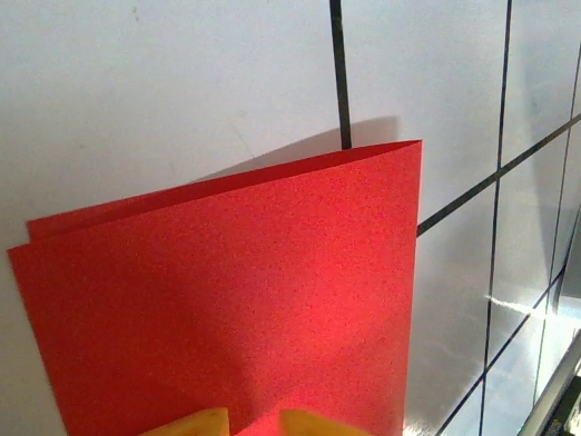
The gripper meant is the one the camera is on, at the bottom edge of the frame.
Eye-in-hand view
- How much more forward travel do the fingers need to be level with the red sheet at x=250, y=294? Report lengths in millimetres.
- 8 millimetres
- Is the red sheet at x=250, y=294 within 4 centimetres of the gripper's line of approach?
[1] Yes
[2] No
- 1
